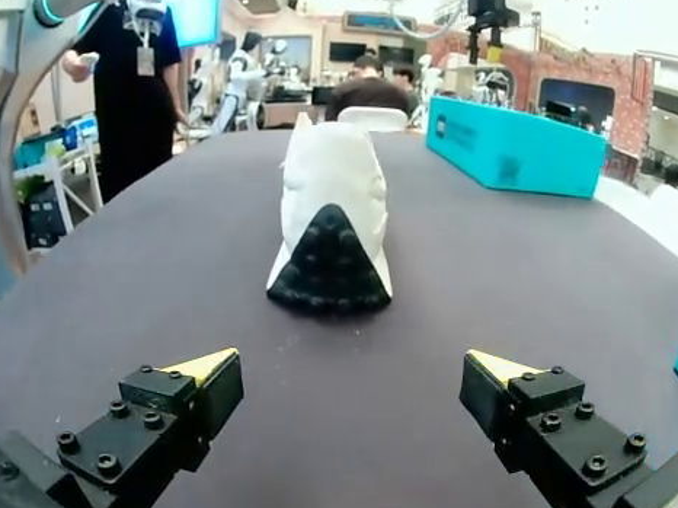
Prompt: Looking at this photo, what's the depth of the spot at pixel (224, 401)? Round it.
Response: 4 inches.

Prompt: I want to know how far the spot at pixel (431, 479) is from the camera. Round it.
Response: 4 inches.

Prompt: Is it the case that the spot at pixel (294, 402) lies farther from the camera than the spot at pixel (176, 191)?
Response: No.

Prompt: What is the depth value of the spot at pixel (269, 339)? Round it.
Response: 7 inches.

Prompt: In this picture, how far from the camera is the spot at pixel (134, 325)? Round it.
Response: 7 inches.

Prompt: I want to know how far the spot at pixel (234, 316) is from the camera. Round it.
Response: 8 inches.

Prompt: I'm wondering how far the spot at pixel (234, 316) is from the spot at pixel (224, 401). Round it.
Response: 4 inches.

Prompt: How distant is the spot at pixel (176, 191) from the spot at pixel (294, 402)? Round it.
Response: 16 inches.

